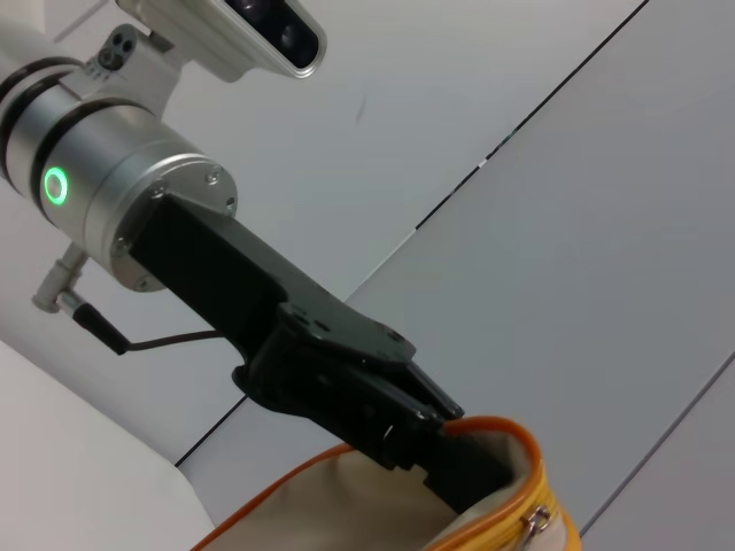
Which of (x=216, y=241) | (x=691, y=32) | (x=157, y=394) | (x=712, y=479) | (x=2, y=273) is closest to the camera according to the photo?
(x=216, y=241)

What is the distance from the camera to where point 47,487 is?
47.3 cm

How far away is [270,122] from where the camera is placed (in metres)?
0.739

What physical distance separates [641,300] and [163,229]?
1.846 feet

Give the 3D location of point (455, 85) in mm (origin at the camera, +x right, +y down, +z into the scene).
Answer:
(99, -236, 860)

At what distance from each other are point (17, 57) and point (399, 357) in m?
0.176

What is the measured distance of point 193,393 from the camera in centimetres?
79.2

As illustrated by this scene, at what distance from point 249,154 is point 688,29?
0.595 metres

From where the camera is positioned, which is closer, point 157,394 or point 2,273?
point 2,273

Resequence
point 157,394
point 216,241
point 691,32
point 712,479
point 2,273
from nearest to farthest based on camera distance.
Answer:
point 216,241
point 712,479
point 2,273
point 157,394
point 691,32

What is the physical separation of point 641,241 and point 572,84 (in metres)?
0.308

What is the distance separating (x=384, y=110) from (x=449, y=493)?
667 mm

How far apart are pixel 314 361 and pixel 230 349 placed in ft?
2.050

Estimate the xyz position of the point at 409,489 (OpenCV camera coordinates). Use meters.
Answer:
(0.010, 0.065, 0.212)

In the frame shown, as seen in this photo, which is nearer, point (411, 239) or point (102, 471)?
point (102, 471)

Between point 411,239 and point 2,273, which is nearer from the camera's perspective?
point 2,273

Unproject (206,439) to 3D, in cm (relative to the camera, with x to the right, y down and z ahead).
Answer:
(-19.9, 19.1, 82.4)

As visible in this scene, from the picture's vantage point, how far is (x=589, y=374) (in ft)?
2.148

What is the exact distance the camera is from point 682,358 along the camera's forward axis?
62.4 centimetres

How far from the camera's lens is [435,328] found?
77.1 centimetres

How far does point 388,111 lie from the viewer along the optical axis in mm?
818

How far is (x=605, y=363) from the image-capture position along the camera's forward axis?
2.149 feet

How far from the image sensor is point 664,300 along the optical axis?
2.197ft
